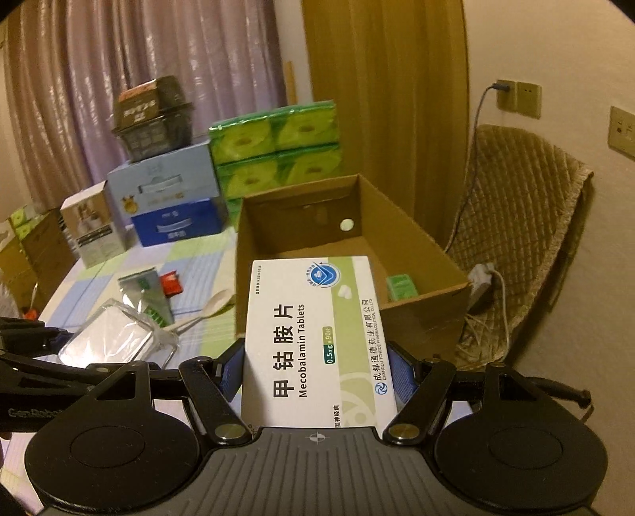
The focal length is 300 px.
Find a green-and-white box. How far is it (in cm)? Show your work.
Location: (316, 361)
Edges: (245, 341), (385, 346)
Apparent size = sqrt((385 - 245)**2 + (346 - 341)**2) = 140 px
Actual size ~ 6.3 cm
Distance from the camera = focal length * actual size / apparent size = 300 * 6.3 / 140 = 13.5 cm
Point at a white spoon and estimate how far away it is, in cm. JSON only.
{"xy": [223, 296], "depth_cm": 47.7}
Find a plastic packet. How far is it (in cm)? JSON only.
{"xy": [118, 334], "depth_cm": 16.2}
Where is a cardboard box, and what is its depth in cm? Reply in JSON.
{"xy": [98, 232], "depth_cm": 60.4}
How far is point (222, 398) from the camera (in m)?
0.070
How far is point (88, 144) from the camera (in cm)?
123.0
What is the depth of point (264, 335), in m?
0.132
